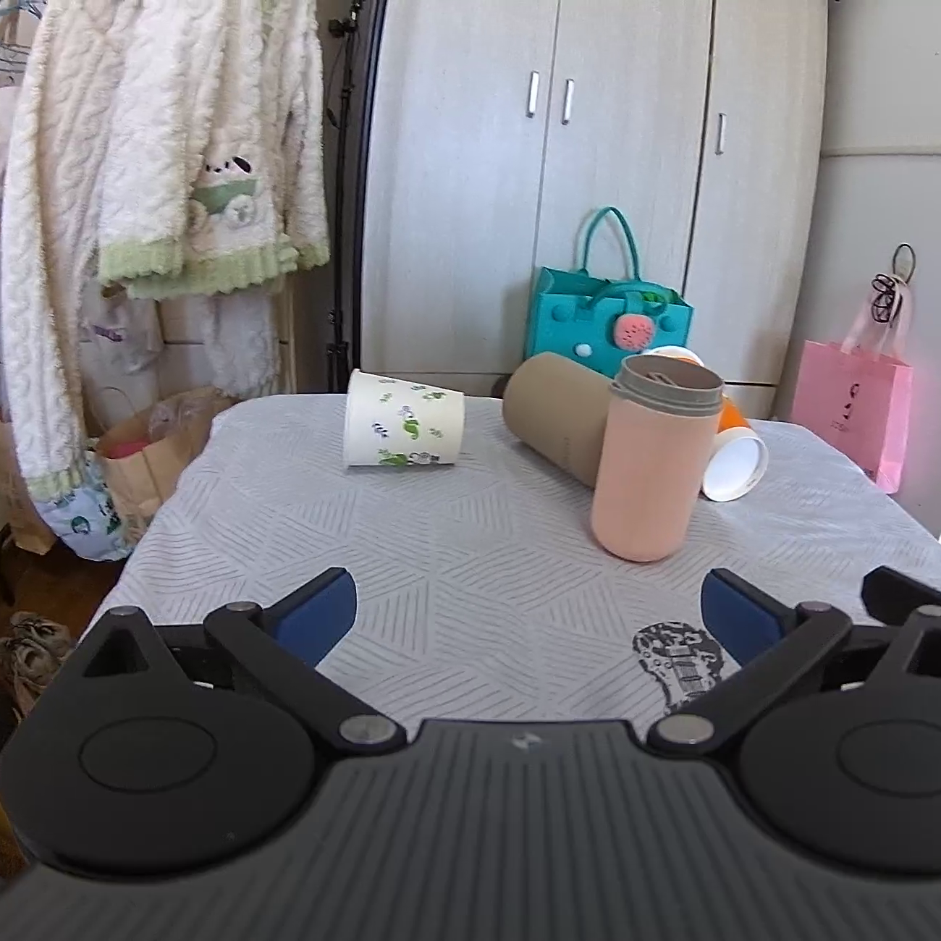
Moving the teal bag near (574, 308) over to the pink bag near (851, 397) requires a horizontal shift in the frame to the right.
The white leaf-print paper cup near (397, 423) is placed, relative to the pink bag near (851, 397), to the left in this shot.
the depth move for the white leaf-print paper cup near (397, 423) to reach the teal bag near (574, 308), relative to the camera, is farther
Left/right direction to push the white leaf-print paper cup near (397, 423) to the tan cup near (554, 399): right.
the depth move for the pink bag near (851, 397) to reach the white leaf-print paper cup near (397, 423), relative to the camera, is closer
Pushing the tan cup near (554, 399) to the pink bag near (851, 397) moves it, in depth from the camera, farther
